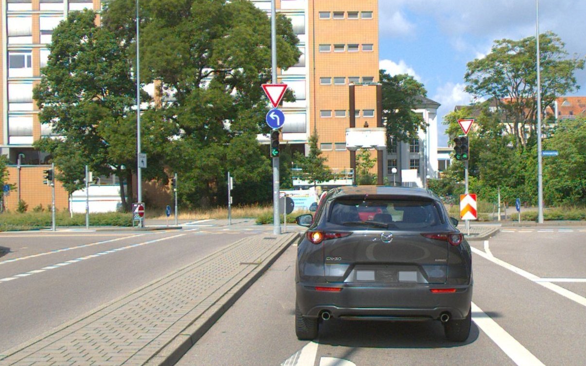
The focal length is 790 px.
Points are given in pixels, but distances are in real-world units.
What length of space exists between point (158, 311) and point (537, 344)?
13.8 feet

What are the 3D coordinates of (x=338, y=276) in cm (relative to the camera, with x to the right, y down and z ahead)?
(42, 82, 724)

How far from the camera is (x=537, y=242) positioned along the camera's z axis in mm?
22476

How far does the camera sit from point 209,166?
2486 inches

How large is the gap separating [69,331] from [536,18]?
1273 inches

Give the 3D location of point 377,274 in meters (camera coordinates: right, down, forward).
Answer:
(0.80, 0.83, 7.41)

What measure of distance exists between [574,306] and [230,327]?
4.70 meters

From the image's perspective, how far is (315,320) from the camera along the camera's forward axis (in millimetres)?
7533

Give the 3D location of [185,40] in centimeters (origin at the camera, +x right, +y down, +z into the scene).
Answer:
(-847, -1079, 6360)

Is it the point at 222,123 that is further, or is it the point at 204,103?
the point at 222,123

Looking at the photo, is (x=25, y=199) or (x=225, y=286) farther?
(x=25, y=199)

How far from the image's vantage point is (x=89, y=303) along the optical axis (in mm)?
10830

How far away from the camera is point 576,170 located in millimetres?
54622

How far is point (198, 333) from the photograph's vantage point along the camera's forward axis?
26.0 ft

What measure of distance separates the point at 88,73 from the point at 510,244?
4748 cm

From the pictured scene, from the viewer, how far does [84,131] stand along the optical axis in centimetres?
6734

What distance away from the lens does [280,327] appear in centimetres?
870

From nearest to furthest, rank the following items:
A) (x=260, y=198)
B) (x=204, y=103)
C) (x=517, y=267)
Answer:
(x=517, y=267), (x=204, y=103), (x=260, y=198)

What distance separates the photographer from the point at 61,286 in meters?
13.3

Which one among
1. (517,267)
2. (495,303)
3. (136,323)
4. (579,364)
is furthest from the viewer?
(517,267)

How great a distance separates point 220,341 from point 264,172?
57916mm

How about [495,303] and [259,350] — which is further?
[495,303]

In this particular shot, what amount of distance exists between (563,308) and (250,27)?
58914 mm
